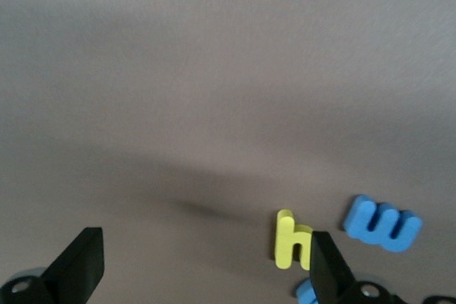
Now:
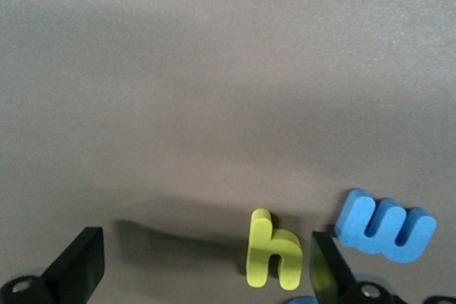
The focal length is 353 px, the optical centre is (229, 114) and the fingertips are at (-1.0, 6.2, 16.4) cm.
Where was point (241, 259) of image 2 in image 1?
[269, 243]
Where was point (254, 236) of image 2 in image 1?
[280, 229]
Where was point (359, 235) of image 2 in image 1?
[362, 230]
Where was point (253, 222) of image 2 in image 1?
[279, 219]
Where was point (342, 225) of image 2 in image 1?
[349, 222]
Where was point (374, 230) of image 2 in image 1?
[374, 226]
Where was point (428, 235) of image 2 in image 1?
[416, 231]
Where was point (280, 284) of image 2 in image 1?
[301, 266]
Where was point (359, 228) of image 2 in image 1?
[362, 224]
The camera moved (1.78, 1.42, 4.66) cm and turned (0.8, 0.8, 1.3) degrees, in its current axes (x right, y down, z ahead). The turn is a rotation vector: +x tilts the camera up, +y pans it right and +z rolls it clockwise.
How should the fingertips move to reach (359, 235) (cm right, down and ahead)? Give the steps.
Match in image 1: (362, 230)
Lens distortion: small
Corrected for the turn = (362, 230) rotated by (-0.8, -0.8, -1.3) degrees = (360, 232)
Parallax in y = 232 − 235 = -3 px, too small to triangulate
Depth by eye ≈ 14.6 cm
Right of the camera = (x − centre x) × depth / focal length = (359 − 229) × 14.6 / 353 = 5.4 cm
Down from the camera = (y − centre y) × depth / focal length = (235 − 114) × 14.6 / 353 = 5.0 cm
From the fingertips = (right, down, depth) − fingertips = (5.4, 5.0, 14.6) − (-1.0, 6.2, 16.4) = (6.4, -1.2, -1.8) cm
Between the fingers? no
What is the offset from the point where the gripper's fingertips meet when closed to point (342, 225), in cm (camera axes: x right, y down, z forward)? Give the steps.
Match in image 1: (349, 222)
Lens distortion: small
Corrected for the turn = (349, 222) rotated by (-0.8, -0.8, -1.3) degrees = (347, 224)
Parallax in x = 347 − 342 = 5 px, too small to triangulate
Depth by eye ≈ 14.7 cm
Right of the camera = (x − centre x) × depth / focal length = (342 − 229) × 14.7 / 353 = 4.7 cm
Down from the camera = (y − centre y) × depth / focal length = (225 − 114) × 14.7 / 353 = 4.6 cm
From the fingertips = (right, down, depth) − fingertips = (4.7, 4.6, 14.7) − (-1.0, 6.2, 16.4) = (5.7, -1.6, -1.7) cm
Between the fingers? no
